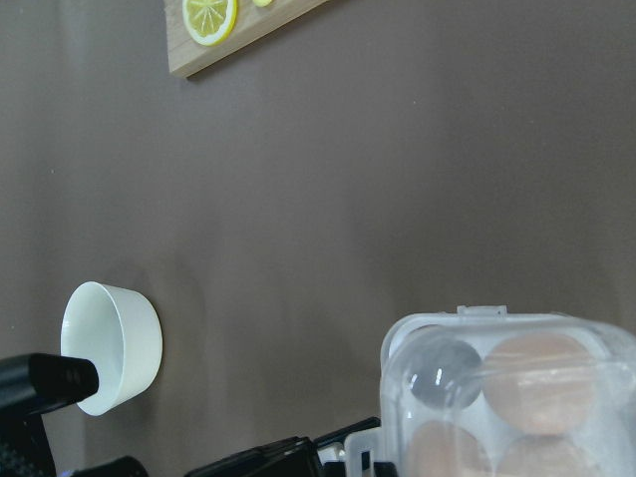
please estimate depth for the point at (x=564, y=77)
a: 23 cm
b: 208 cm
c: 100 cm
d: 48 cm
a
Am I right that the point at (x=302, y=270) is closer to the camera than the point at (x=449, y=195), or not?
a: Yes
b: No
b
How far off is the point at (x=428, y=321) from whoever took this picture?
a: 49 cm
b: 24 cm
b
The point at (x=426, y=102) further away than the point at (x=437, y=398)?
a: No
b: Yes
b
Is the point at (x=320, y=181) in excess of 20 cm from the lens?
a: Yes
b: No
a
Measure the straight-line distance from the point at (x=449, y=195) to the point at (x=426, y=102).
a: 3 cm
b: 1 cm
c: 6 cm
c
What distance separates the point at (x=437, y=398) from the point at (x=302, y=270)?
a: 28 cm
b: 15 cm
b
